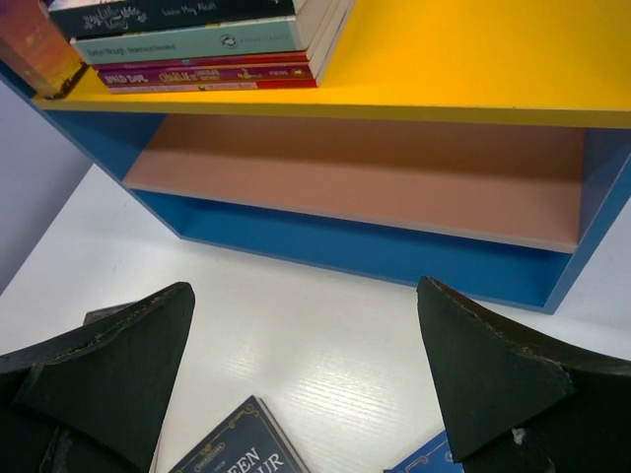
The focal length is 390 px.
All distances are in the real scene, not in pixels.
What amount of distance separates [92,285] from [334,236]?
391mm

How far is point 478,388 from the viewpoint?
0.093 metres

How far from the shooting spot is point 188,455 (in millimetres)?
409

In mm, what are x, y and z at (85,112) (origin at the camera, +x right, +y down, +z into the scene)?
(-251, -137, 417)

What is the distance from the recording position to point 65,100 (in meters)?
0.353

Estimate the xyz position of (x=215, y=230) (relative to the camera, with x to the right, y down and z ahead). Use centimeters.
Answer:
(-15.0, -1.4, 57.3)

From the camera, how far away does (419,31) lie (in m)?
0.252

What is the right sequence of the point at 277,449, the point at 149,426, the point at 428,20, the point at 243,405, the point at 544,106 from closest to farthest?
the point at 149,426
the point at 544,106
the point at 428,20
the point at 277,449
the point at 243,405

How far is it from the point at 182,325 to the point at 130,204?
60.9cm

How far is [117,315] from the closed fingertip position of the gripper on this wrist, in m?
0.066

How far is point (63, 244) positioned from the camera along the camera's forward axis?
0.670 meters

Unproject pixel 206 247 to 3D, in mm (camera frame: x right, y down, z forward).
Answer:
(-163, 13, 574)

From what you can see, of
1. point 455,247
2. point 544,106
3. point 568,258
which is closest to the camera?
point 544,106

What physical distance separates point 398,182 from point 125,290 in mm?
440

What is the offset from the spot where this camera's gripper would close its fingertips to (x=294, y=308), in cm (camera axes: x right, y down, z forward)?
(-2.3, 6.7, 33.6)

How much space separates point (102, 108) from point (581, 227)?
40.4 cm

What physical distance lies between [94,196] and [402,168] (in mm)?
603

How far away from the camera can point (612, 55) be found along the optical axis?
0.200 meters

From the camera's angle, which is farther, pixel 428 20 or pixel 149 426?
pixel 428 20

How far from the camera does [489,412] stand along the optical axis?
8.7 cm

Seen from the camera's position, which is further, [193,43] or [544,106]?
[193,43]

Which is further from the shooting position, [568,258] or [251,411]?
[251,411]

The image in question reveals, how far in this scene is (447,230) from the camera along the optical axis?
1.074 feet

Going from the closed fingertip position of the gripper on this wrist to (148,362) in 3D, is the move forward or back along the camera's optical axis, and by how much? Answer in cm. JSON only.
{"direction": "back", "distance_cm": 3.9}

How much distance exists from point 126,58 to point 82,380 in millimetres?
282

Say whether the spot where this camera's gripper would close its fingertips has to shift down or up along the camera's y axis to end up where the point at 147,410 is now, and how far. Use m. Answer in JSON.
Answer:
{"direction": "down", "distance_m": 0.029}

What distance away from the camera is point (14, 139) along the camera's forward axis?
0.666m
